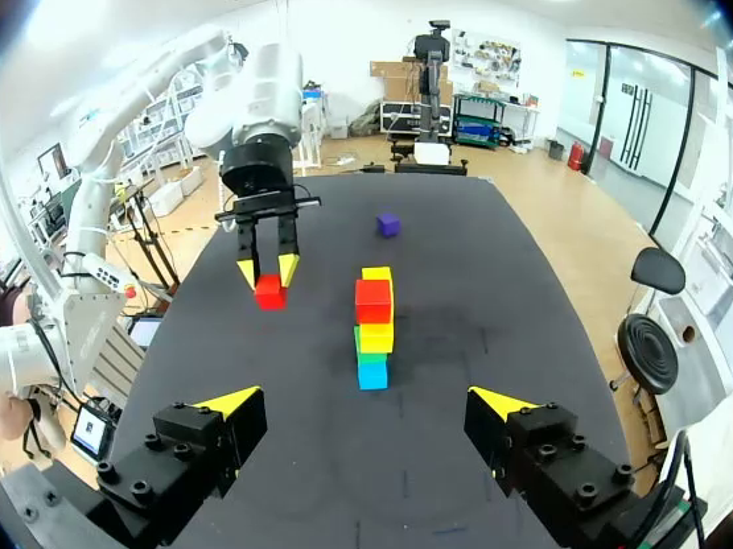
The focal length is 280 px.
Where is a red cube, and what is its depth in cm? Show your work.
Position in the image: (371, 290)
Opposite edges: (373, 280), (373, 322)
Size in the image = 322 - 280 = 42 px
True size ≈ 3.7 cm
Distance = focal length × true size / size in the image = 280 × 3.7 / 42 = 24.7 cm
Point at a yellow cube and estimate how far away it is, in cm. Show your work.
Position in the image: (374, 335)
Opposite edges: (359, 337), (392, 337)
Size in the image = 392 - 359 = 33 px
True size ≈ 3.0 cm
Distance = focal length × true size / size in the image = 280 × 3.0 / 33 = 25.5 cm
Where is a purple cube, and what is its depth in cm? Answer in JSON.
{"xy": [388, 223], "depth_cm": 48.4}
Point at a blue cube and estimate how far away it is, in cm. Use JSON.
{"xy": [371, 372], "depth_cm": 28.9}
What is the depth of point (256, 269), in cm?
31.1
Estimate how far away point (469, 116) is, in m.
3.251
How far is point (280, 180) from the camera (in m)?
0.280
